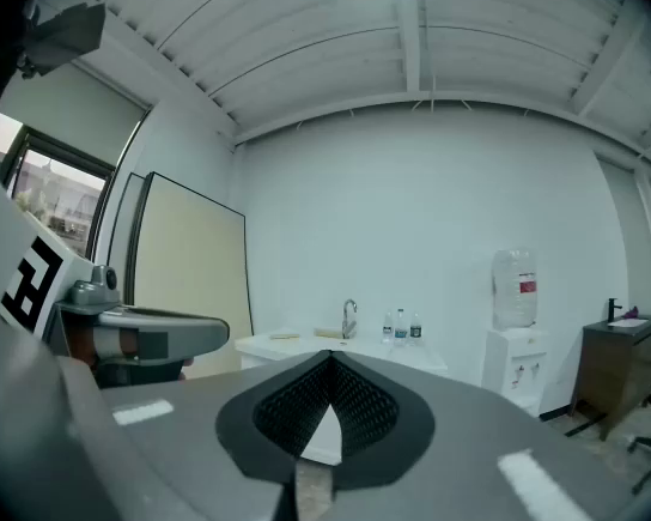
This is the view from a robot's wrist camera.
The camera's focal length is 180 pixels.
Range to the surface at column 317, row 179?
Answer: Approximately 1.44m.
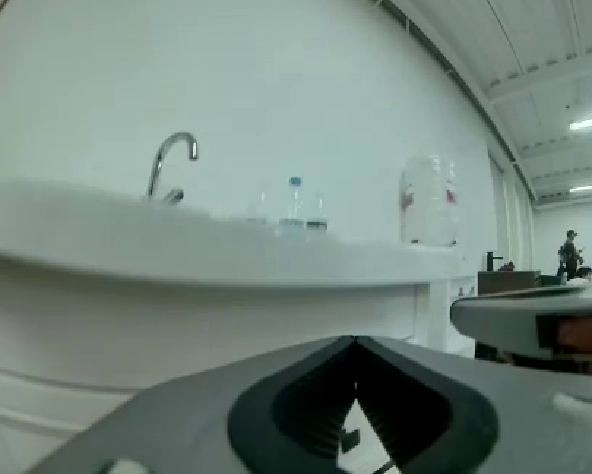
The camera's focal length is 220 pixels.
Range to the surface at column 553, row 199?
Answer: Approximately 2.63m.
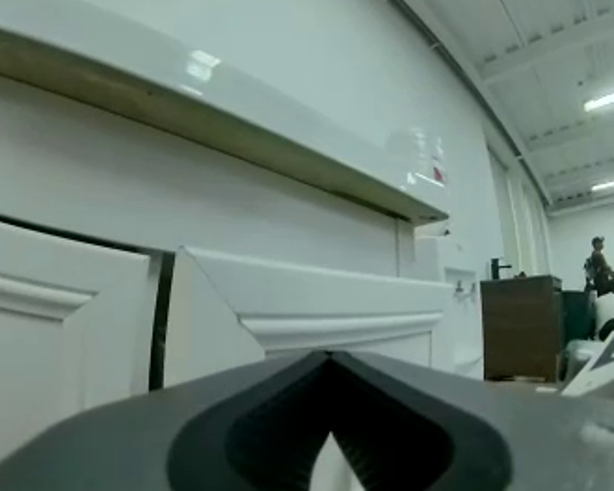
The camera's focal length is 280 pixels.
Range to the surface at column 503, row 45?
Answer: Approximately 1.81m.
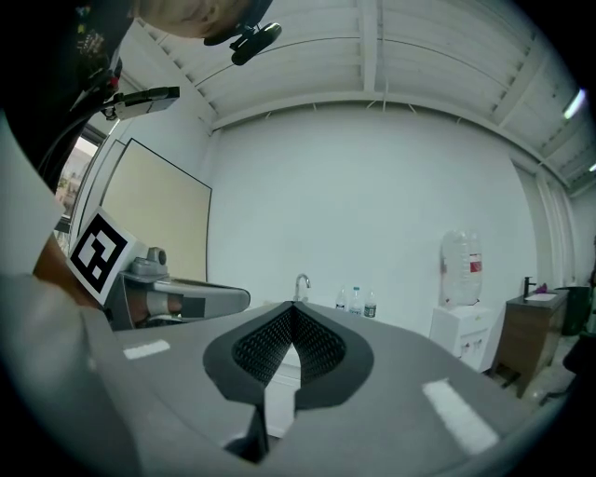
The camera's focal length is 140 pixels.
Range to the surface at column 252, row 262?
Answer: Approximately 1.02m.
